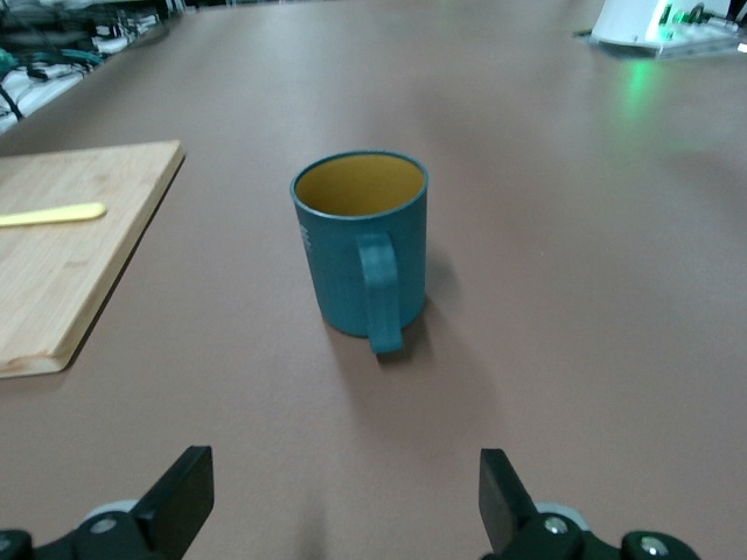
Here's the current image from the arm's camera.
Prompt: Which has the shorter real-world length, the cup or the handle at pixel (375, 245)?
Response: the handle

Prompt: For the cup at pixel (358, 201) to reach the location of the handle at pixel (375, 245), what distances along the camera's left/right, up/down and forward/back are needed?
Response: 12 millimetres to the right, 37 millimetres down, 74 millimetres back

